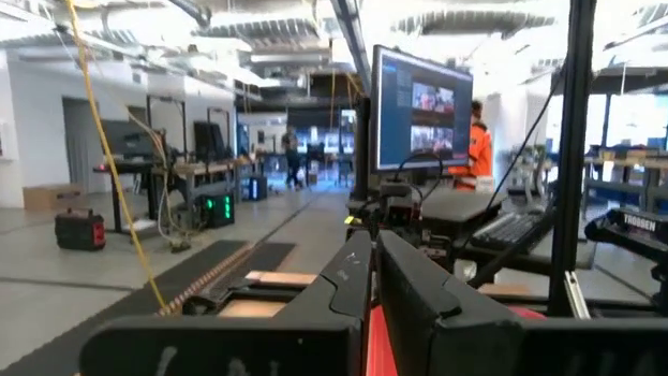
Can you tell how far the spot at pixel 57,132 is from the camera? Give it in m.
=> around 5.565 m
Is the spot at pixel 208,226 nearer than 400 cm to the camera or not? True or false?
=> false
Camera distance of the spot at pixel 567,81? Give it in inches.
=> around 27.3 in
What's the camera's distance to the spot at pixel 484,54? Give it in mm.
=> around 4863 mm
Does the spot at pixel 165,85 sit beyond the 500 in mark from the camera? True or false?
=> false
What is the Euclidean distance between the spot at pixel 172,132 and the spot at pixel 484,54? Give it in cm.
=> around 474.8 cm
